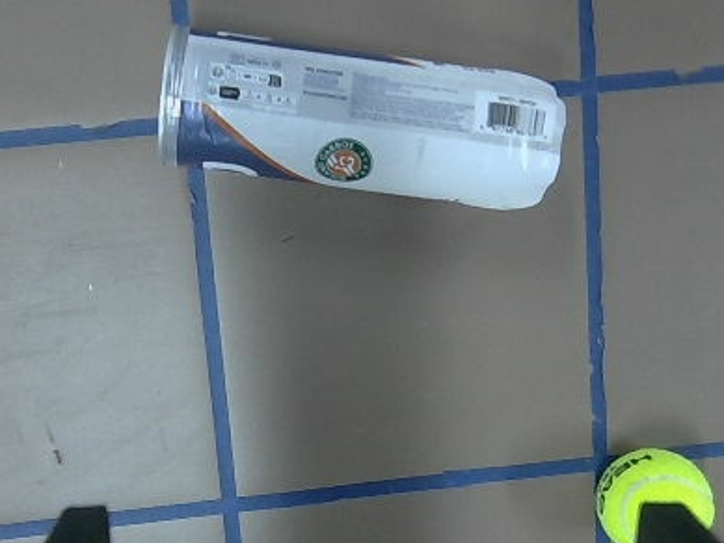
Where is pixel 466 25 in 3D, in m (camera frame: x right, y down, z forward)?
(0.061, -0.145, 0.526)

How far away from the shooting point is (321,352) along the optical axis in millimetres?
534

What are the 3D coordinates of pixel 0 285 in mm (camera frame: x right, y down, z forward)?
(-214, 8, 505)

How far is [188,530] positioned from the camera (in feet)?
1.754

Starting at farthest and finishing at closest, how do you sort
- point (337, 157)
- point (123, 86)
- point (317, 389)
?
point (317, 389) → point (123, 86) → point (337, 157)

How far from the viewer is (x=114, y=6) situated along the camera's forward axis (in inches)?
19.59

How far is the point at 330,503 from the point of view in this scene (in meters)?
0.544

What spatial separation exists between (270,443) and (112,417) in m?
0.098

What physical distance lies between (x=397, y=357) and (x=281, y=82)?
0.188m

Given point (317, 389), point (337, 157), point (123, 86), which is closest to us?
point (337, 157)

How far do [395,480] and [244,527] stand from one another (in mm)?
100

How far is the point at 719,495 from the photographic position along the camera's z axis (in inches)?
22.72

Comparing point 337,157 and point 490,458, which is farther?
point 490,458

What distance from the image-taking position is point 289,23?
1.681 ft

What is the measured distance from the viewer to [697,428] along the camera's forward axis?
0.570 m

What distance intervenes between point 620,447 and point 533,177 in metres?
0.204

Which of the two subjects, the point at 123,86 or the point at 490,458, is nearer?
the point at 123,86

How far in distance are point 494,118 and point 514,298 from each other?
13.2cm

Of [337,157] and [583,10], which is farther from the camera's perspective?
[583,10]

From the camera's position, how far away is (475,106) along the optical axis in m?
0.458

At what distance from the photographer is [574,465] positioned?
0.562 m

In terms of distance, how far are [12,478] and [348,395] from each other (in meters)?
0.213

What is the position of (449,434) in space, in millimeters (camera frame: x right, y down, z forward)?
(55, 103, 550)
